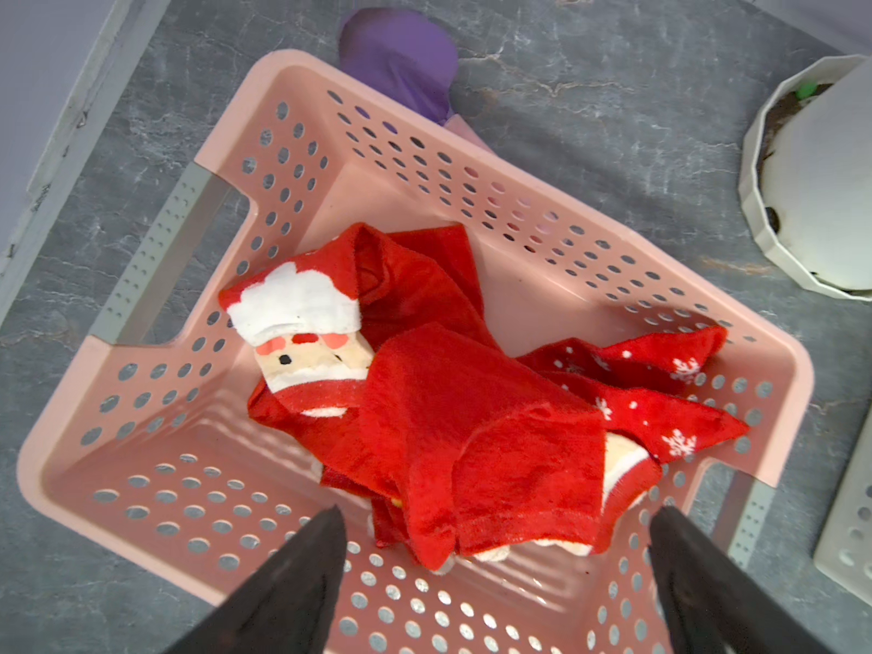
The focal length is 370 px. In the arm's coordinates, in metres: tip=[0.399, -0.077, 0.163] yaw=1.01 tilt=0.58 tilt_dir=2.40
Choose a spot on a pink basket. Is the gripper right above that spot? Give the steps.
Pink basket: pixel (149, 464)
Going straight down, the gripper lands at: (464, 427)
Error right in the image: about -0.164 m
Error up in the image: about -0.007 m
Image right, in the arm's axes = (cos(yaw), sin(yaw)) = (cos(1.01), sin(1.01)) = (0.532, 0.847)
Image up, in the arm's axes = (-sin(yaw), cos(yaw)) = (-0.847, 0.532)
Move = error right * image right + error up * image up = -0.164 * (0.532, 0.847) + (-0.007) * (-0.847, 0.532) = (-0.081, -0.143) m
Target = tip + move = (0.399, -0.077) + (-0.081, -0.143) = (0.318, -0.220) m
Distance to move = sqrt((-0.081)^2 + (-0.143)^2) = 0.164 m
Lined up (within 0.02 m)? 0.164 >= 0.02, so no
